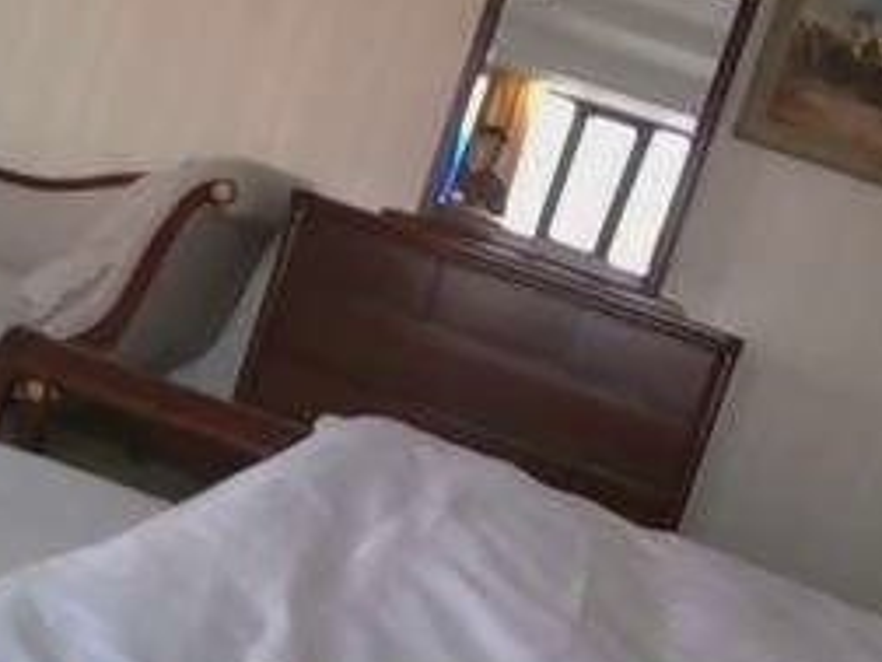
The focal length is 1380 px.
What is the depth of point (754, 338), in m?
3.756
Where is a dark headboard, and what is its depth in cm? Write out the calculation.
Pixel: (551, 373)
Edges: (270, 293), (708, 427)
Span in the image = sqrt((708 - 270)^2 + (427 - 293)^2) = 458 px
Actual span: about 111.8 cm
Depth = focal length * actual span / span in the image = 1380 * 111.8 / 458 = 336.9 cm
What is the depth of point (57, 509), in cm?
165.1
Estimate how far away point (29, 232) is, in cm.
378.9
